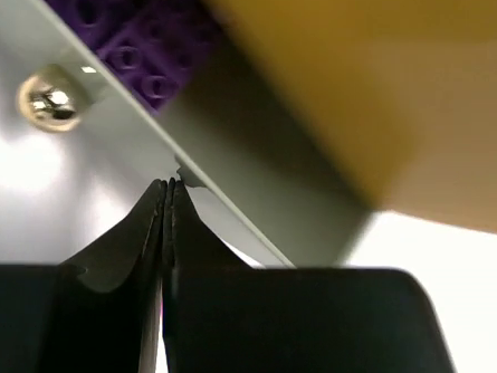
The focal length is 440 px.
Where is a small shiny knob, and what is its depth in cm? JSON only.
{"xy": [53, 101], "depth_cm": 14.1}
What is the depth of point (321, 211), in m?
0.14
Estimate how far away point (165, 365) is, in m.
0.06
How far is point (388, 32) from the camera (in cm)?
8.8
